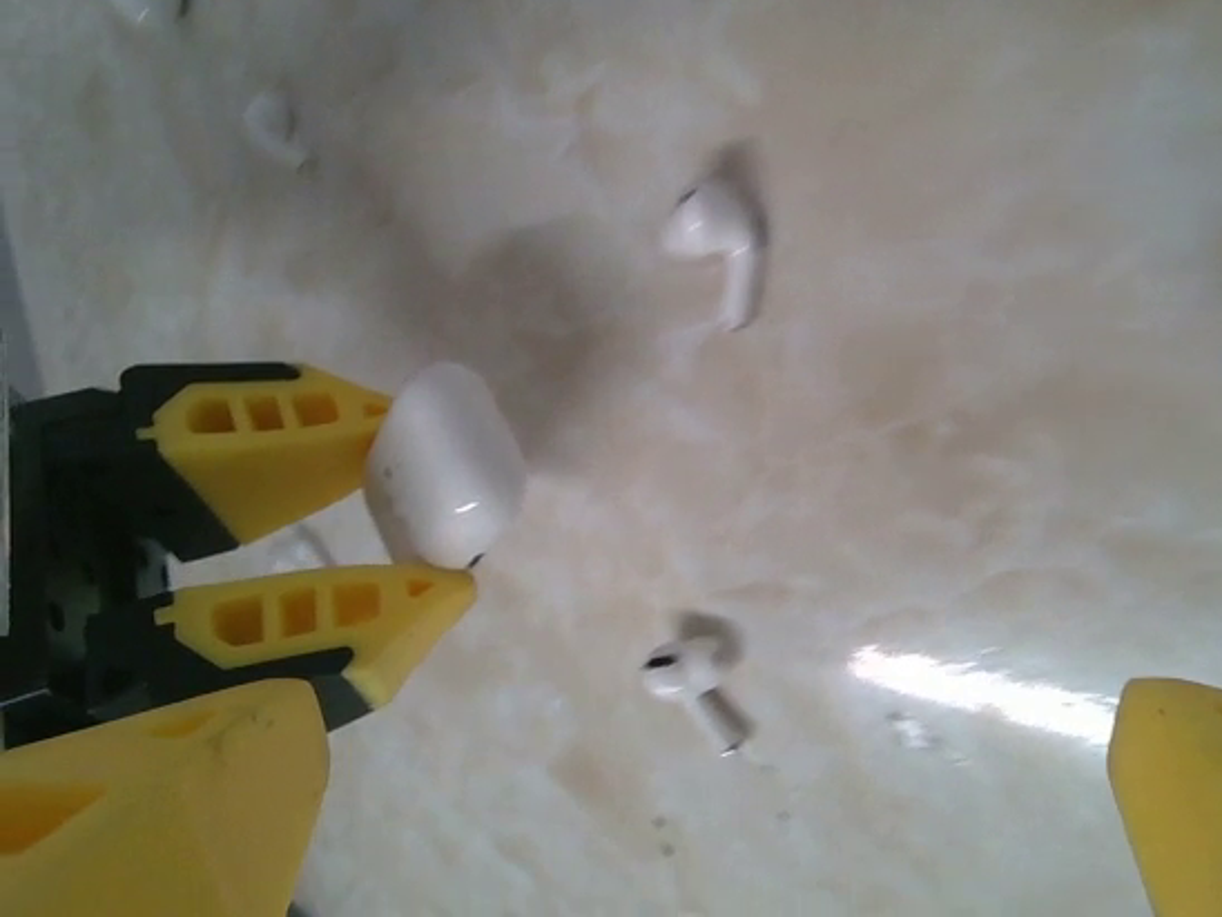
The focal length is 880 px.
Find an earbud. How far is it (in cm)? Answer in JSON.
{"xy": [716, 224], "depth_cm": 18.9}
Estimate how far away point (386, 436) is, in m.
0.212
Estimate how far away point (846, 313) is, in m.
0.184
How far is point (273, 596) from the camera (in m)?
0.192
